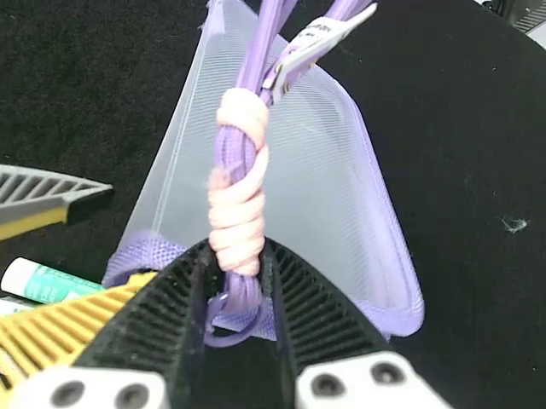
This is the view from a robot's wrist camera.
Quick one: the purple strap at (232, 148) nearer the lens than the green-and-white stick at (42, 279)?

Yes

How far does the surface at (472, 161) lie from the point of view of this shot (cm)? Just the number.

30.9

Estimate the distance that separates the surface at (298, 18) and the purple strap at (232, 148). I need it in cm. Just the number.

23.6

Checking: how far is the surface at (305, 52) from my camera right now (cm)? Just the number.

11.6

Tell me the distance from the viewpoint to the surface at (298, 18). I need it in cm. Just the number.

30.4

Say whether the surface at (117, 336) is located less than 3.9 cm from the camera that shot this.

No

